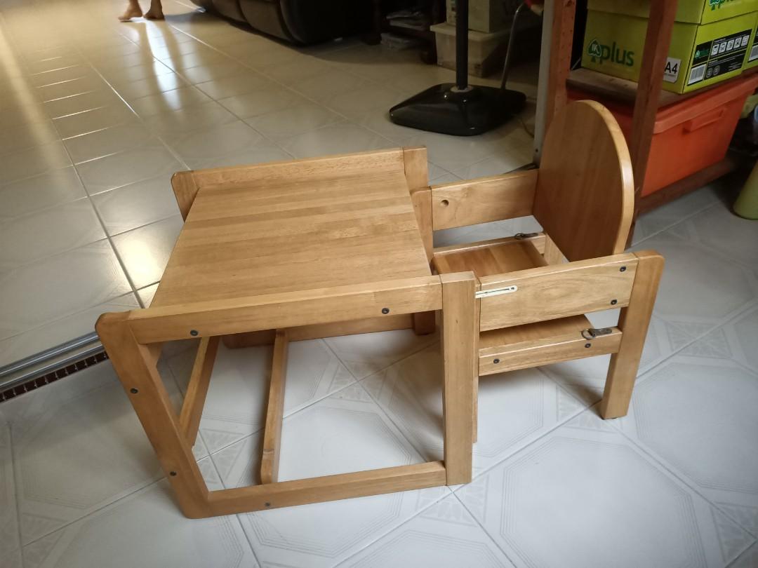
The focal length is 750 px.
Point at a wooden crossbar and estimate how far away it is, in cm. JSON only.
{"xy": [327, 489], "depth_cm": 120.1}
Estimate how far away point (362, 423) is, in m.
1.350
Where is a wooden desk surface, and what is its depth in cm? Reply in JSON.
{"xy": [295, 237], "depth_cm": 118.4}
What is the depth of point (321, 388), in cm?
143.4
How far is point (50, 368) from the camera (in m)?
1.503
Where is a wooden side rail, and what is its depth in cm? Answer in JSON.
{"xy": [286, 309], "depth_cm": 101.1}
